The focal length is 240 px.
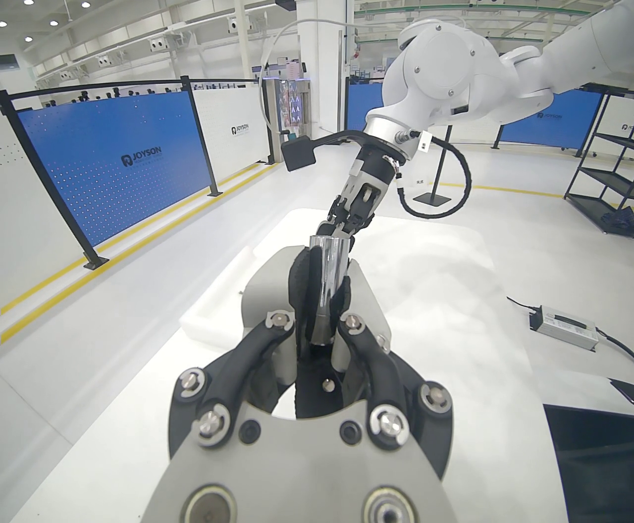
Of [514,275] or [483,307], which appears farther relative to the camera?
[514,275]

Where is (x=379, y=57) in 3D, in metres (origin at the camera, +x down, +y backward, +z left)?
(-4.311, -4.655, -1.577)

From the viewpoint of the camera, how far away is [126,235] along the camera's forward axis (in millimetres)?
2103

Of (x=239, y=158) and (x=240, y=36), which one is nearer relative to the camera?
(x=239, y=158)

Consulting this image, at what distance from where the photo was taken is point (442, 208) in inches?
89.49

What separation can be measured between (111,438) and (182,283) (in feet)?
4.490

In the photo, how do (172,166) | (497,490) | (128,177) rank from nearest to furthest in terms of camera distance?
(497,490) < (128,177) < (172,166)

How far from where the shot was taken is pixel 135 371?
41.01 inches

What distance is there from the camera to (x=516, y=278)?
1444mm

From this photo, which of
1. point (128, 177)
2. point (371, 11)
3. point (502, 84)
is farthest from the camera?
point (371, 11)

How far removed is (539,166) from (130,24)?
783.7cm

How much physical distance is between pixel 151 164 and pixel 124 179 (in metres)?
0.294

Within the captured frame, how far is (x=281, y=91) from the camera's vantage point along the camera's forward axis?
143.46 inches

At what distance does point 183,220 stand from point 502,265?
273.4 cm

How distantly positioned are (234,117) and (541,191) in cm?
369.1

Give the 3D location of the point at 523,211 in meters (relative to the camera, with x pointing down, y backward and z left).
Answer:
(-0.514, -2.126, -2.081)

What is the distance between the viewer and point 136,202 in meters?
2.031

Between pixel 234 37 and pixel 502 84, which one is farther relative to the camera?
pixel 234 37

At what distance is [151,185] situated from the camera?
212.7 centimetres

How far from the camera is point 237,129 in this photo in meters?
3.031

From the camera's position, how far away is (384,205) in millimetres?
2404

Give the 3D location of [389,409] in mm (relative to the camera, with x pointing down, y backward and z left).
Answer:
(37, -60, -22)

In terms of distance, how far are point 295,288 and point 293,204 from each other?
8.177 feet
